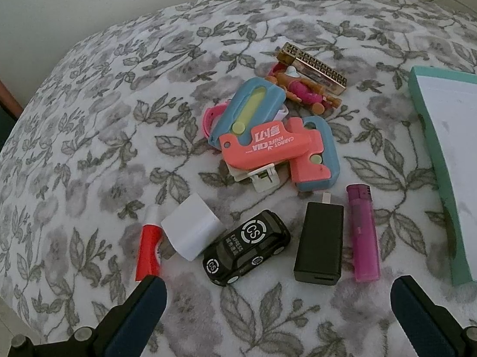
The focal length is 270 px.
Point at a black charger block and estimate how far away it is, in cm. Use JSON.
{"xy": [319, 238], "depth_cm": 17.1}
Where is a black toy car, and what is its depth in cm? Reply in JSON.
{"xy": [247, 247], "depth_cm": 18.8}
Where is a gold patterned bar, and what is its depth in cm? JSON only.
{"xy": [313, 67], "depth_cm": 25.0}
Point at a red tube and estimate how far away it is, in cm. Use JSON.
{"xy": [148, 251], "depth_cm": 20.2}
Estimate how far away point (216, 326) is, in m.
0.190
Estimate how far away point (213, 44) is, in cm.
35.2
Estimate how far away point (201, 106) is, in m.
0.292
